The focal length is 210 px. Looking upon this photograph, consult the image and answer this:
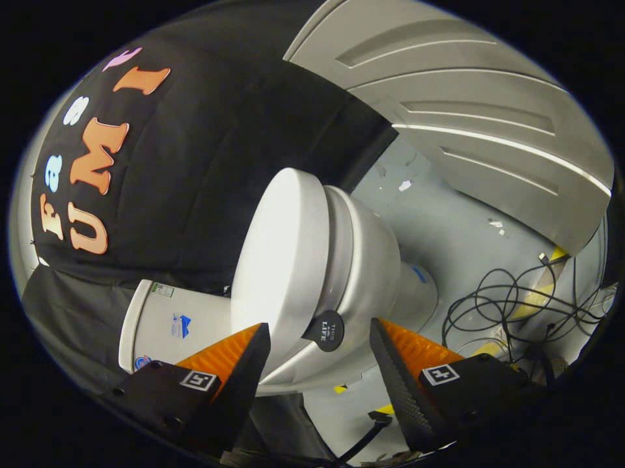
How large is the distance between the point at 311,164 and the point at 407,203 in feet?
2.155

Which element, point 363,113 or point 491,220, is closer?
point 491,220

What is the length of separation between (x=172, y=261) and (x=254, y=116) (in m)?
1.178

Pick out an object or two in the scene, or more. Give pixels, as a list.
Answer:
- closed toilet lid (279, 260)

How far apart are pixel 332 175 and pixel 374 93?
1020 mm

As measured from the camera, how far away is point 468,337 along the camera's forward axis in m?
0.294

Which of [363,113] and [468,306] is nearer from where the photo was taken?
[468,306]

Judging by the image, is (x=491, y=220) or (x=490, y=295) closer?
(x=490, y=295)

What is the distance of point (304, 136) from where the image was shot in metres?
1.037

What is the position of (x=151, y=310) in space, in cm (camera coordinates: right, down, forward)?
(-46.5, 24.6, 42.2)

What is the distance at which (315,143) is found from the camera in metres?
1.086

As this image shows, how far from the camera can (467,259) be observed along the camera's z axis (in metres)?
0.435

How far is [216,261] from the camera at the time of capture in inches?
53.67

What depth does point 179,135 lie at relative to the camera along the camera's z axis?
0.775 metres

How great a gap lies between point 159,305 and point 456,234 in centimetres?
89.9

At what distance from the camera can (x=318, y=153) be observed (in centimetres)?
113.3

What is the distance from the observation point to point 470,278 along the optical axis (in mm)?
400

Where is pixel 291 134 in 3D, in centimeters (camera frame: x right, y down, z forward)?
(-11.4, -61.4, 100.9)
